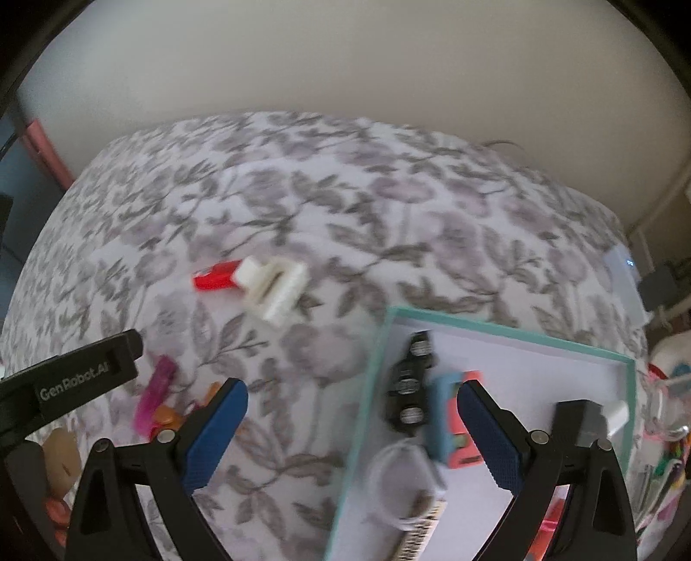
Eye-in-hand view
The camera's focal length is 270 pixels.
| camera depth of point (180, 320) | 213 mm |
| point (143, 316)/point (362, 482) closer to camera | point (362, 482) |
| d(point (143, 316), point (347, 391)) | 220 mm |
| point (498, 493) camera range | 148 mm |
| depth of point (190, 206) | 256 mm |
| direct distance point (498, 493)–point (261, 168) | 416 mm |
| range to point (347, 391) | 190 mm |
